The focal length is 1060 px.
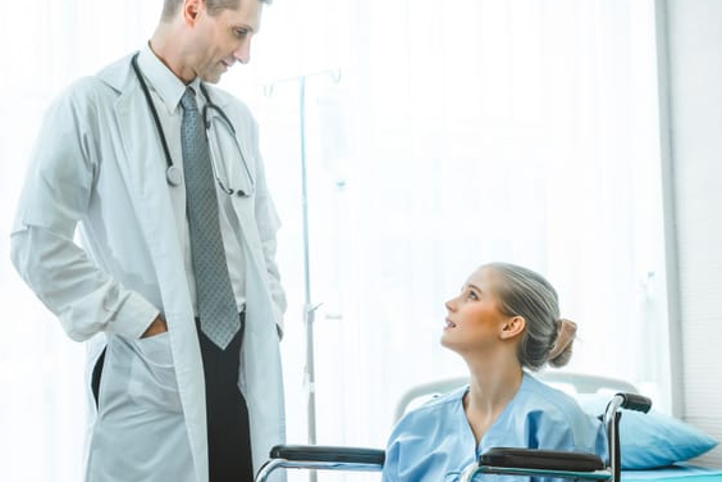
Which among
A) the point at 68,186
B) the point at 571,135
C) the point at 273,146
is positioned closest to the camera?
the point at 68,186

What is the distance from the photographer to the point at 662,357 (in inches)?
154

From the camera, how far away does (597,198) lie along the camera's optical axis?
390 cm

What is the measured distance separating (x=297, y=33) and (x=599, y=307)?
58.3 inches

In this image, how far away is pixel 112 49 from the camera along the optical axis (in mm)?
2981

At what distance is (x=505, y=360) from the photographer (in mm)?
1960

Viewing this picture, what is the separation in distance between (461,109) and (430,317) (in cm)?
73

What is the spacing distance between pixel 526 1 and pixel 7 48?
187 centimetres

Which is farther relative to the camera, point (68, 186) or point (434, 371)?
point (434, 371)

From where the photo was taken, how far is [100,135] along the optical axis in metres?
1.89

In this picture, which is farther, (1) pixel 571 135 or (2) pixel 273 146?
(1) pixel 571 135

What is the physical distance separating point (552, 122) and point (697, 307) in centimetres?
84

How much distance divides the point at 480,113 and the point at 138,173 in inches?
79.5

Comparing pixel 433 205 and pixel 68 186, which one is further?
pixel 433 205

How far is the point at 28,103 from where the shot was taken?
2.84m

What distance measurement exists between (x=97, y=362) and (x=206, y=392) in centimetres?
20

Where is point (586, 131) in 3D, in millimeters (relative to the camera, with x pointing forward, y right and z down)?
(3900, 819, -396)

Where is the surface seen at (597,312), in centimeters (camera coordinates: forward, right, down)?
(386, 85, 26)

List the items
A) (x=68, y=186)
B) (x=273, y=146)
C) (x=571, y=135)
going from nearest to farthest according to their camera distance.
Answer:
(x=68, y=186)
(x=273, y=146)
(x=571, y=135)

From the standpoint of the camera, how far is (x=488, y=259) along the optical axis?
144 inches

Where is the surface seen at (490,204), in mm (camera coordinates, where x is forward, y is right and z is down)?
(3679, 446, -125)

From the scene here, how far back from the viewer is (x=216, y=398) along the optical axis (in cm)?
191

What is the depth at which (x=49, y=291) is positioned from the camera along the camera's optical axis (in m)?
1.78
